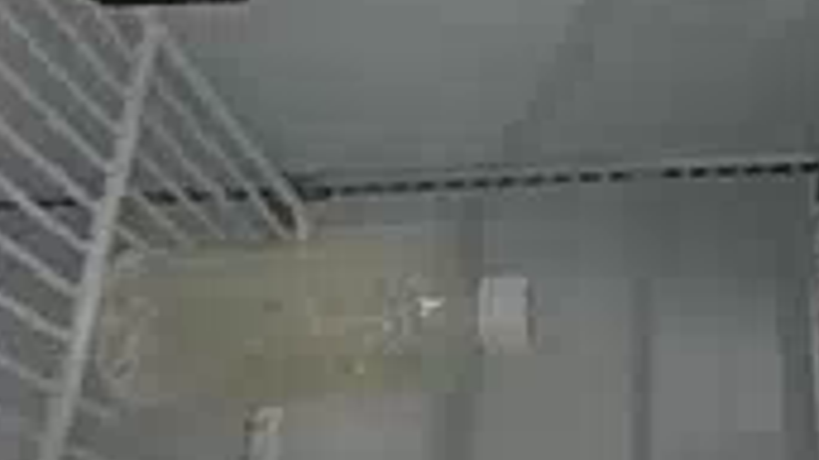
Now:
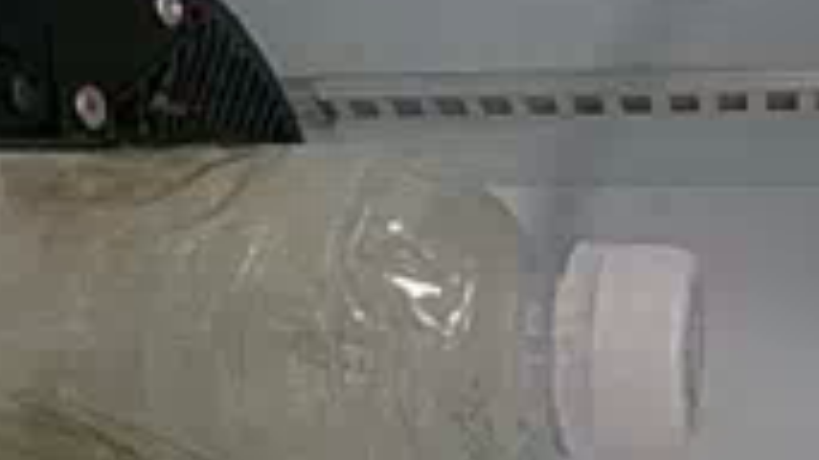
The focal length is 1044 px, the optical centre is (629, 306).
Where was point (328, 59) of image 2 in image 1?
[327, 164]
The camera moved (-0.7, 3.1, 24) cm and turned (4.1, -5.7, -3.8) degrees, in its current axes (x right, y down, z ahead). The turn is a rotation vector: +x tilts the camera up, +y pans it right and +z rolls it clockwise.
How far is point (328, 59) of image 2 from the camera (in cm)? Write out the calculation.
Match in image 1: (327, 164)
Lens distortion: small
With the camera's turn undone = (327, 164) rotated by (-4.1, 5.7, 3.8) degrees = (446, 226)
Shift in y = 226 - 59 = 167 px
Pixels from centre = 226 - 306 = -80 px
Depth = (focal length × move down - pixels from centre × move ahead) / shift = (1044 × 3.1 - (-80) × 24) / 167 = (3236.4 - (-1920)) / 167 = 5156.4 / 167 = 30.9 cm
